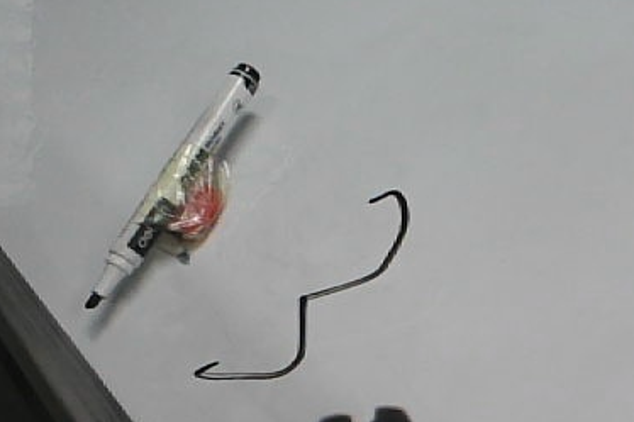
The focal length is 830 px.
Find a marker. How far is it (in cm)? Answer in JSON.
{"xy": [163, 202], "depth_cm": 37.8}
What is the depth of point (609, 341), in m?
0.282
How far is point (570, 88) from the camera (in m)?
0.352
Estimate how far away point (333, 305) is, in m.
0.335
